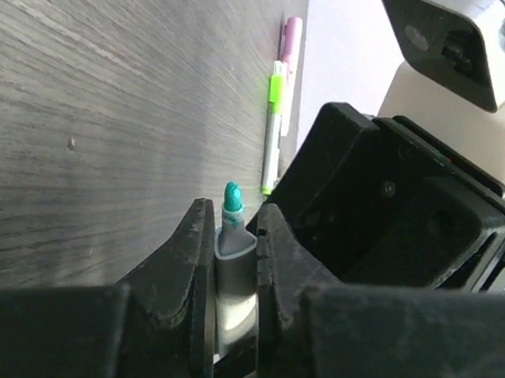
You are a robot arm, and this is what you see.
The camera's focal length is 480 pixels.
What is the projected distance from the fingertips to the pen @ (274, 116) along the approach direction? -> 225mm
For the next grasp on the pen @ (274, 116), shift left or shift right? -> right
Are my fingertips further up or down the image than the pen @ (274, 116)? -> down
